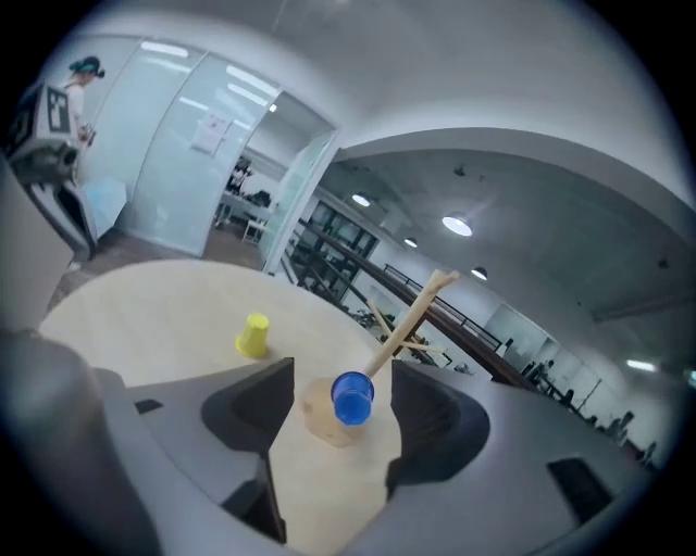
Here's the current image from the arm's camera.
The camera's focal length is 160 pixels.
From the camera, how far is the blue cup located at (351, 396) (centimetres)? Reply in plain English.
The camera sees the blue cup located at (351, 396) at a depth of 19.0 cm.
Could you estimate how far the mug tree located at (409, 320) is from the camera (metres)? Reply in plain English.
The mug tree located at (409, 320) appears at a camera distance of 0.235 m.
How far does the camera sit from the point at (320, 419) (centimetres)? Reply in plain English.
Relative to the camera, the point at (320, 419) sits at a depth of 25.7 cm.
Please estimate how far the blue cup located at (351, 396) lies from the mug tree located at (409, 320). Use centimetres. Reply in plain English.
Going straight from the blue cup located at (351, 396) to the mug tree located at (409, 320) covers 13.5 cm.
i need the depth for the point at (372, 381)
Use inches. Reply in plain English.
The camera sees the point at (372, 381) at a depth of 17.2 in.
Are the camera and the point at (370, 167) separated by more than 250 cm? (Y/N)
Y.
